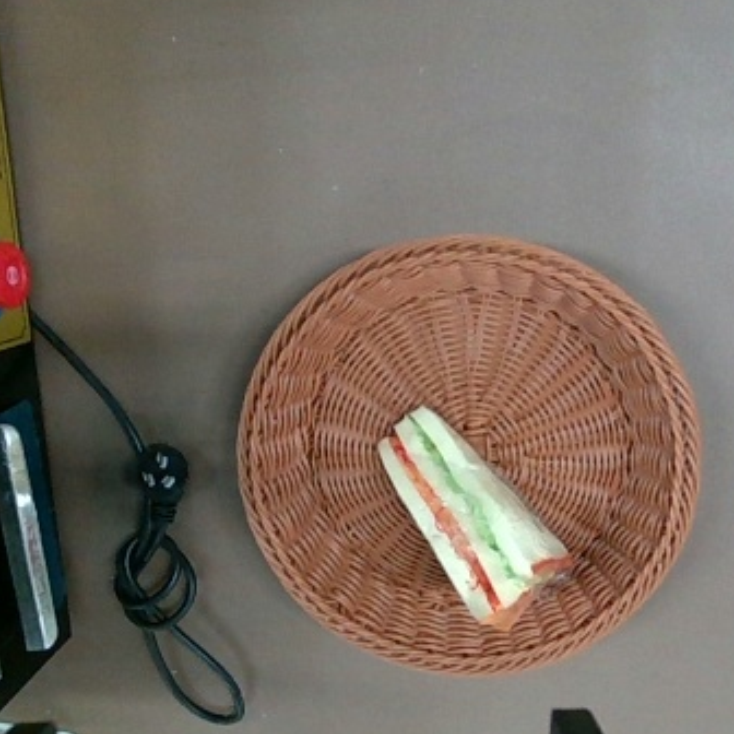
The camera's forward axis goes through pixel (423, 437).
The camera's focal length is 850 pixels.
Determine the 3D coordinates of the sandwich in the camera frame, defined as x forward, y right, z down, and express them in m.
[0.493, 0.040, 0.063]
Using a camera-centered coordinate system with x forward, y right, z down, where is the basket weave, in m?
[0.554, 0.048, -0.068]
